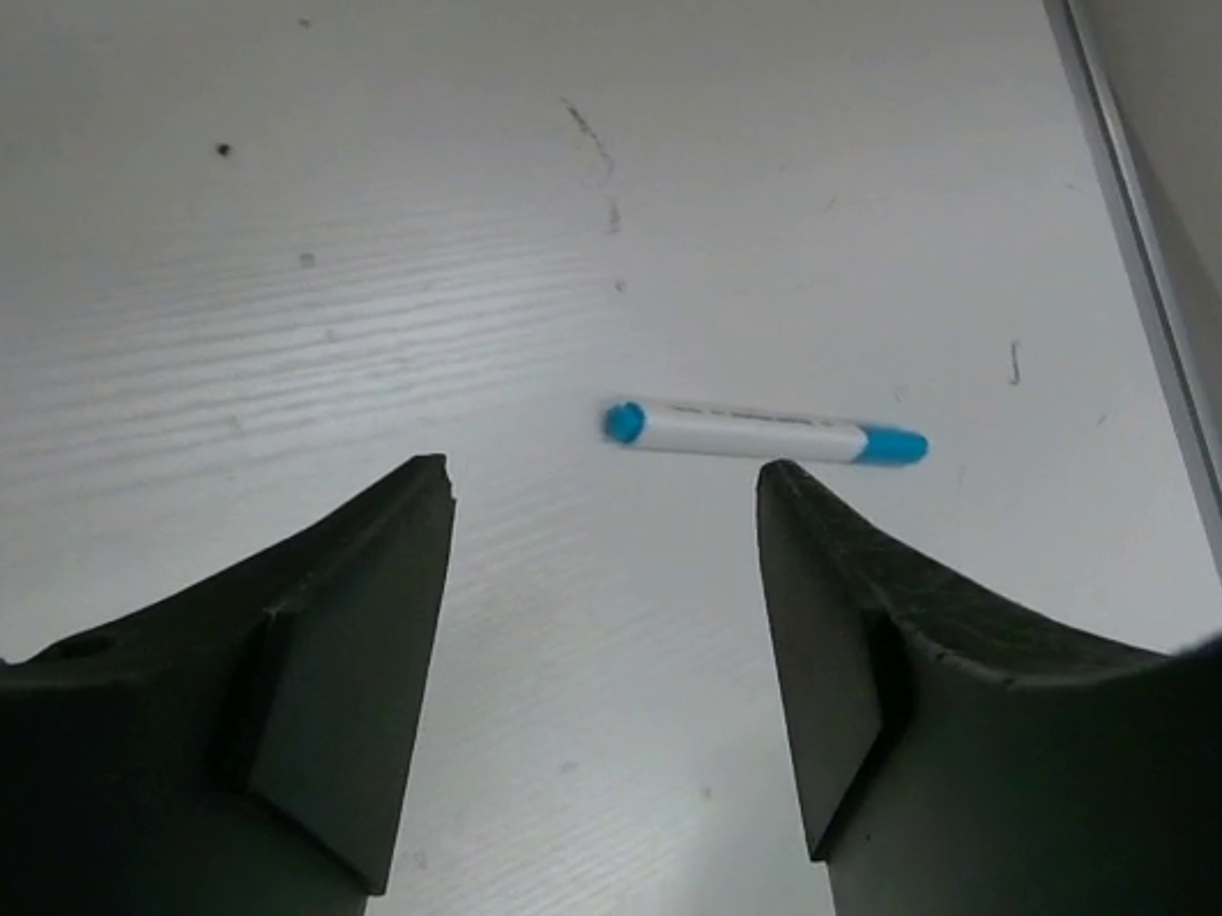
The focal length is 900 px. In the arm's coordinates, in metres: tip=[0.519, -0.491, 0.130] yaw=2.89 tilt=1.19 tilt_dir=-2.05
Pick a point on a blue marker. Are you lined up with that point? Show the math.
Blue marker: at (663, 426)
Going straight down, the gripper lands at: (420, 521)
Error right in the picture ≈ 0.070 m
Error up in the picture ≈ 0.030 m
Picture right, in the arm's axes = (cos(yaw), sin(yaw)) = (cos(2.89), sin(2.89)) = (-0.969, 0.249)
Picture up, in the arm's axes = (-sin(yaw), cos(yaw)) = (-0.249, -0.969)
Move = error right × picture right + error up × picture up = 0.070 × (-0.969, 0.249) + 0.030 × (-0.249, -0.969) = (-0.075, -0.012) m
Goal = tip + move = (0.519, -0.491) + (-0.075, -0.012) = (0.444, -0.503) m
Distance to move = √((-0.075)² + (-0.012)²) = 0.076 m
Lined up (within 0.02 m)? 0.076 ≥ 0.02, so no
